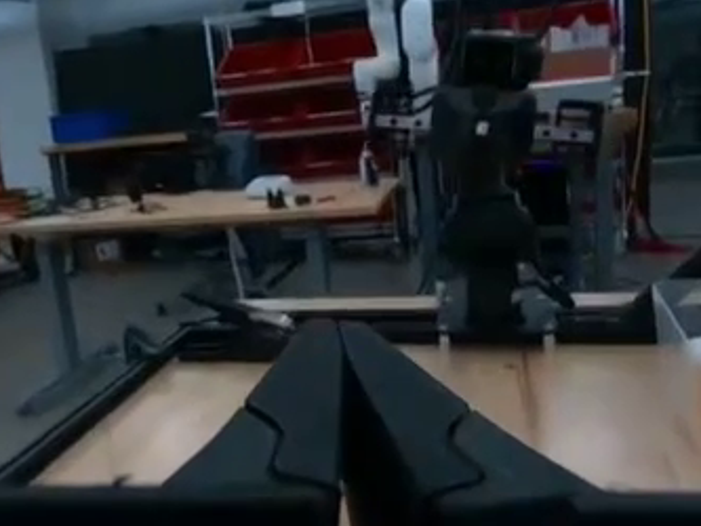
The distance from the camera to point [163, 106] comes out to 4.75 m.
As far as I can tell, point [537, 400] is 0.63 m from the camera.
Seen from the camera, point [97, 434] lies at a depth of 0.61 m.
Ranking point [262, 5] and point [5, 373] by depth, the farther comes out as point [262, 5].
The range offset of point [87, 335] beyond point [384, 405] is 3.19 m.
